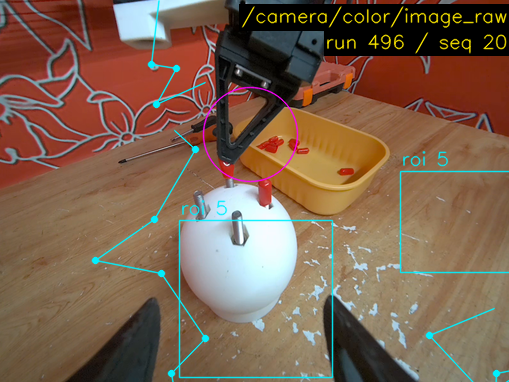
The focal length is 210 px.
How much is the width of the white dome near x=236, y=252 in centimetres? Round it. Roughly 11 cm.
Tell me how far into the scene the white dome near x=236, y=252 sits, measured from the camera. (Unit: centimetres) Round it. The camera is 17 cm from the white dome near x=236, y=252.
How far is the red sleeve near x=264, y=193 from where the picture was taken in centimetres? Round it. About 19 cm from the camera.
